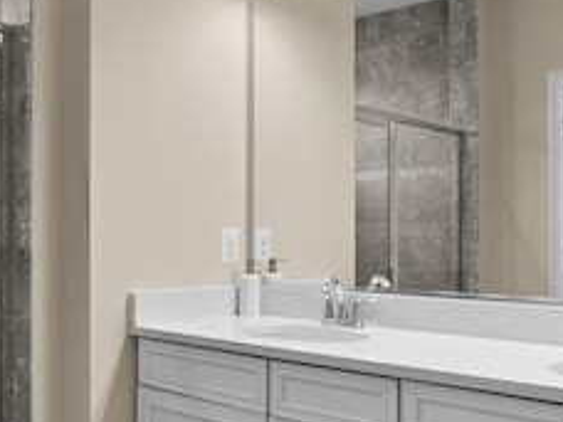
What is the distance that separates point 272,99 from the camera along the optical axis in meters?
2.72

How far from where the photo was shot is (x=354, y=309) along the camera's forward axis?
243 centimetres

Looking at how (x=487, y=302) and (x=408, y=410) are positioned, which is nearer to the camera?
(x=408, y=410)

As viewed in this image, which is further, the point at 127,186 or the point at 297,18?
the point at 297,18

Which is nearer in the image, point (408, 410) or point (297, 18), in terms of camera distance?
point (408, 410)

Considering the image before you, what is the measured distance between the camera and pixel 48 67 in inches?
87.9

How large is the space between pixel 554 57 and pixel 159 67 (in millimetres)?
1149

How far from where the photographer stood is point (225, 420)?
201 centimetres

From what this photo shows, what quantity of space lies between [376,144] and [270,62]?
521mm

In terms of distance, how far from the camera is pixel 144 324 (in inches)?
89.6

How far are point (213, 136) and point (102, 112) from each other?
48 centimetres

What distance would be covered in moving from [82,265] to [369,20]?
1207 millimetres

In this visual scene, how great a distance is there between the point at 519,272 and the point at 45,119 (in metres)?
1.44

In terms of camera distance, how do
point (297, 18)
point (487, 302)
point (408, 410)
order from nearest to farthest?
point (408, 410), point (487, 302), point (297, 18)

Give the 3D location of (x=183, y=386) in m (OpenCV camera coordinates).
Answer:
(-0.29, 0.51, 2.14)

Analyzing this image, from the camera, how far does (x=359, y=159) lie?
2529 mm

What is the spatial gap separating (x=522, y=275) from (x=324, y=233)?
0.68 m

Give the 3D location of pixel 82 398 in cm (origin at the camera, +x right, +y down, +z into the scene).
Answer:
(-60, 57, 218)

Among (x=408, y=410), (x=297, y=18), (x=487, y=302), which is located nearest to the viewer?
(x=408, y=410)

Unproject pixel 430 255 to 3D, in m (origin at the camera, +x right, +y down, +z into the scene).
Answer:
(0.44, 0.14, 2.36)

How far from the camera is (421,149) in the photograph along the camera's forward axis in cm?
239

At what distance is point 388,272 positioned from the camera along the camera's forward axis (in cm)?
244

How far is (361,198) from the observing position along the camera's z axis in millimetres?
2508
